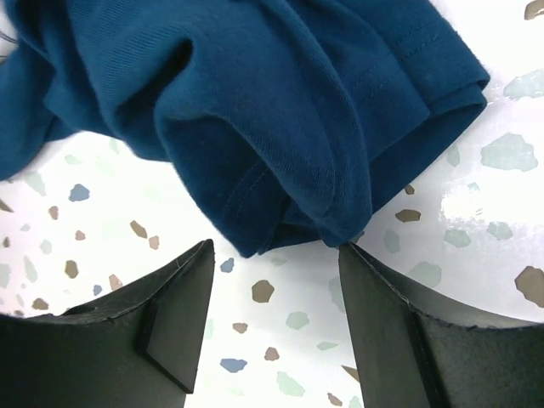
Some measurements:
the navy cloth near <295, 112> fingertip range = 2.7 in.
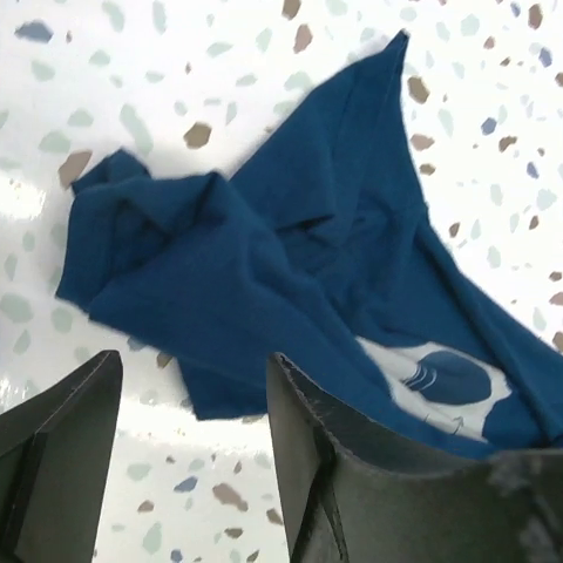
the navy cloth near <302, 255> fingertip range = 7.0 in.
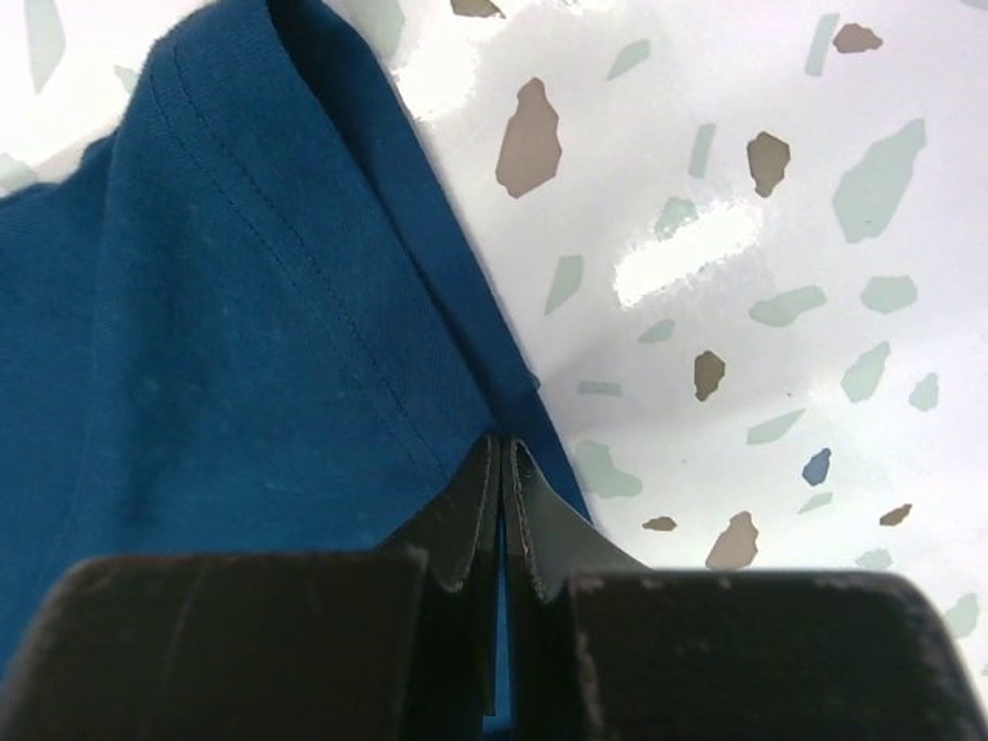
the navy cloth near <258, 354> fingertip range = 2.4 in.
